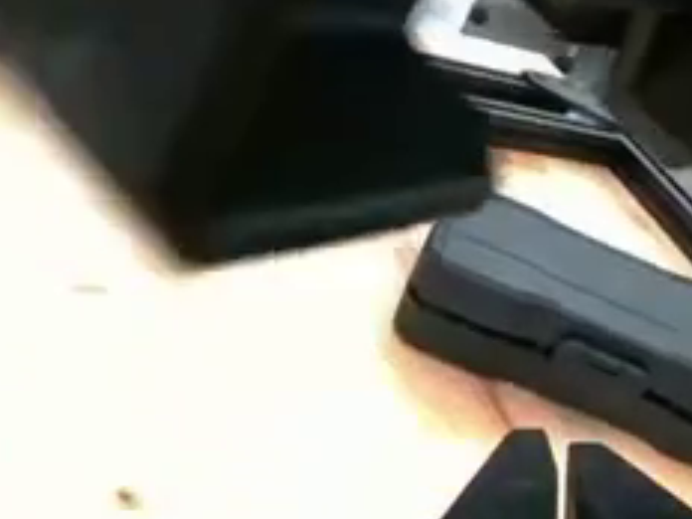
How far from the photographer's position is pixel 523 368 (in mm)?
358

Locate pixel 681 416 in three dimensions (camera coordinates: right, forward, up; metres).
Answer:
(0.127, 0.349, -0.059)

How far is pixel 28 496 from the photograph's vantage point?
0.256 metres

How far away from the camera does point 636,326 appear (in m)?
0.350

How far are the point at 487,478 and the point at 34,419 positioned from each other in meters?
0.215

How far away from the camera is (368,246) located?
0.413 metres

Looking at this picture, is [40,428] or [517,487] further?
[40,428]

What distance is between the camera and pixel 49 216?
36.1 centimetres

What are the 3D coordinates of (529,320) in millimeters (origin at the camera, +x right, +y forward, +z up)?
(68, 349, -23)

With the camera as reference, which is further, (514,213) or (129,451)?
(514,213)

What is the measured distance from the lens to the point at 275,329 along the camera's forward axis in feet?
1.134

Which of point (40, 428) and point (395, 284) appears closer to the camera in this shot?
point (40, 428)

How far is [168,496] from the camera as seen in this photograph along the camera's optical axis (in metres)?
0.269

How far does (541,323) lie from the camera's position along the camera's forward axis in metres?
0.349

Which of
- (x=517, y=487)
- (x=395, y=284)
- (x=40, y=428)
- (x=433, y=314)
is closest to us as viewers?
(x=517, y=487)

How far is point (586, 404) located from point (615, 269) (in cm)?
6.0

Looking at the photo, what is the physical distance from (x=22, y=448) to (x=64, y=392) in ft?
0.086

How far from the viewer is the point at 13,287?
32.3cm

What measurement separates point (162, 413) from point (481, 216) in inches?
6.13

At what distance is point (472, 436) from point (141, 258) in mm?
134

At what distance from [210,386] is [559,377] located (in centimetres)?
13.1

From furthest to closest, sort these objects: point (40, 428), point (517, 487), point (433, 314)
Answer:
point (433, 314)
point (40, 428)
point (517, 487)

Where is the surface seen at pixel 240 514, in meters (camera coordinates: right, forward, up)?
(-0.029, 0.270, -0.071)
